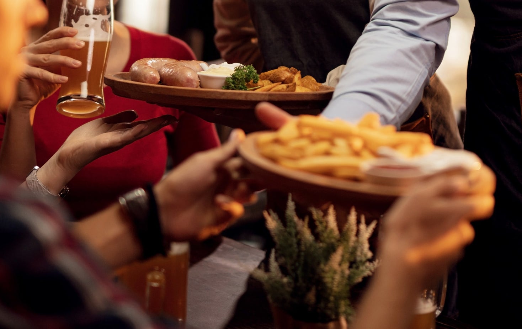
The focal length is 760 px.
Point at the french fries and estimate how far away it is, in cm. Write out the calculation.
Pixel: (336, 144)
Opposite edges: (257, 147), (431, 141)
Size in the image = sqrt((431 - 257)^2 + (147 - 141)^2) = 174 px
Actual size: about 17.9 cm
Depth = focal length * actual size / size in the image = 760 * 17.9 / 174 = 78.2 cm
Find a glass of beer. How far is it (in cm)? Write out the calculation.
Pixel: (160, 282)
Opposite edges: (164, 316), (171, 243)
Size in the image = sqrt((171 - 164)^2 + (316 - 243)^2) = 73 px
Actual size: about 10.1 cm
Depth = focal length * actual size / size in the image = 760 * 10.1 / 73 = 105.2 cm
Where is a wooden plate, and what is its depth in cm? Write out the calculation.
Pixel: (219, 100)
Opposite edges: (112, 91), (322, 108)
Size in the image = sqrt((322 - 112)^2 + (108 - 91)^2) = 211 px
Actual size: about 28.7 cm
Depth = focal length * actual size / size in the image = 760 * 28.7 / 211 = 103.4 cm
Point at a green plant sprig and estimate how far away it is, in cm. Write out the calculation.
Pixel: (315, 264)
Opposite edges: (289, 314), (352, 209)
Size in the image = sqrt((352 - 289)^2 + (314 - 209)^2) = 122 px
Actual size: about 14.4 cm
Depth = focal length * actual size / size in the image = 760 * 14.4 / 122 = 89.7 cm
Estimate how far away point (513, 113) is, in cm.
124.6
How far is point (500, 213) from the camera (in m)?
1.284
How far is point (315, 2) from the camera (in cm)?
137.2
